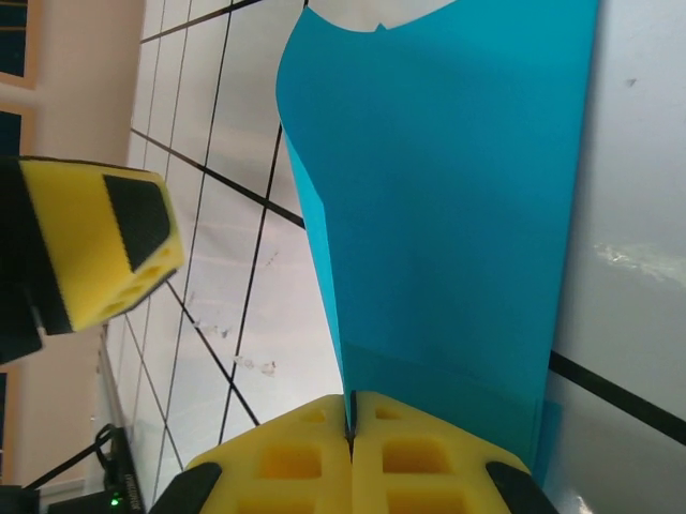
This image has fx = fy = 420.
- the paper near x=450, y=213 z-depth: 0.110m
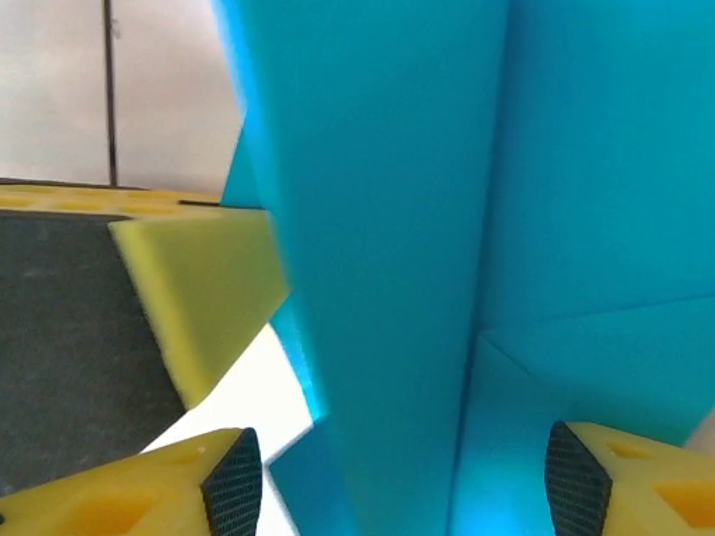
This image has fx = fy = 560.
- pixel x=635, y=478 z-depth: 0.068m
